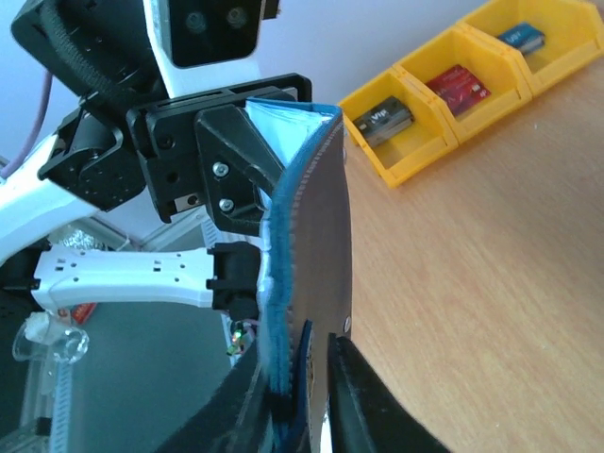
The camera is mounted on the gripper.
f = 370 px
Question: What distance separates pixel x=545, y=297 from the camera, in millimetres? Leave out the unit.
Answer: 422

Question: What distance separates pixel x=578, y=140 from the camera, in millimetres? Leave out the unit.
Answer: 495

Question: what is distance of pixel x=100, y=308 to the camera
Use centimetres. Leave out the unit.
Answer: 75.7

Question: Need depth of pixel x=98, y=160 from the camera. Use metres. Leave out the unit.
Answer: 0.257

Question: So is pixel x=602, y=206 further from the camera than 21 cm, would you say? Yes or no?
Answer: Yes

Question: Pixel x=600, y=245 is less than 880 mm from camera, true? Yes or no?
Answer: Yes

